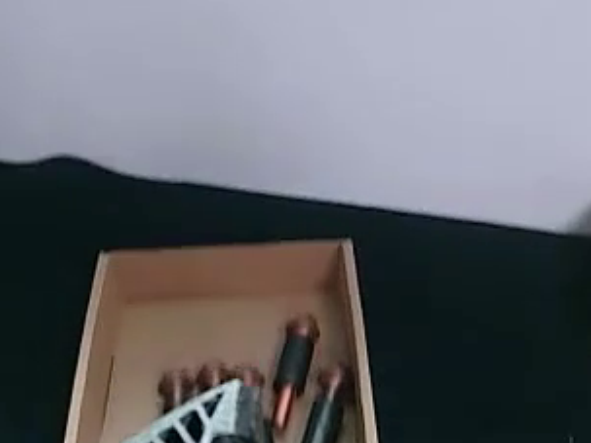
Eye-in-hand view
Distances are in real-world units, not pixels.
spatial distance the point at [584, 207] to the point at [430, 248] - 10.9 cm.
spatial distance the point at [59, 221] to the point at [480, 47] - 29.9 cm.
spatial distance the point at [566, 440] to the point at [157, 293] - 25.3 cm.
